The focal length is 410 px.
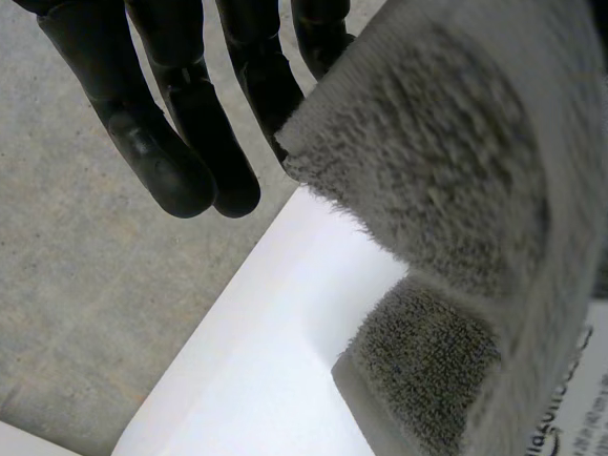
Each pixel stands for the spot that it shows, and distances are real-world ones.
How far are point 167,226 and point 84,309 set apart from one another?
14.0 centimetres

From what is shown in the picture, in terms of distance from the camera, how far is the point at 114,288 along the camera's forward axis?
50.4 centimetres

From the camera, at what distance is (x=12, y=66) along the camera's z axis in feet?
1.450

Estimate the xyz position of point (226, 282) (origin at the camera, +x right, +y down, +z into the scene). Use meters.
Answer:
(-0.103, 0.072, 0.546)

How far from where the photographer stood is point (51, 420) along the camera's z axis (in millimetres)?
499

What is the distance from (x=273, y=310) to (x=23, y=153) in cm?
33.6

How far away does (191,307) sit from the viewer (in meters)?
0.536

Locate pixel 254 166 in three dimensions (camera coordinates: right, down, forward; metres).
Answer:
(-0.065, -0.081, 0.541)

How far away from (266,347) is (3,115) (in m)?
0.386

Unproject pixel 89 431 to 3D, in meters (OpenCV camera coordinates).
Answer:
(-0.269, 0.256, 0.515)

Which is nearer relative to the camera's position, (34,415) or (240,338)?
(240,338)

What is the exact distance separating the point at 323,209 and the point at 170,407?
0.886ft

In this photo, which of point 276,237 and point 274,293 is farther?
point 276,237

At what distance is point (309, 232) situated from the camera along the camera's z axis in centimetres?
43.0

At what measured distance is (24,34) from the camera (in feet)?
1.449

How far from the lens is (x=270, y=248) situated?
497 millimetres

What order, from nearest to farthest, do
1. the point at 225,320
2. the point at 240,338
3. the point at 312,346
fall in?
the point at 312,346
the point at 240,338
the point at 225,320

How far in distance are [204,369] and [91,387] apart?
7.18 inches

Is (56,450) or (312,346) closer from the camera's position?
(312,346)

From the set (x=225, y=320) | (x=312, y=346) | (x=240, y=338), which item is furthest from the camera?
(x=225, y=320)

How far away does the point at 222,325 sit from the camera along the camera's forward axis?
469mm

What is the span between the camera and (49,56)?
45.2 cm

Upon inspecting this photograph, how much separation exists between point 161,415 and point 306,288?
0.240m
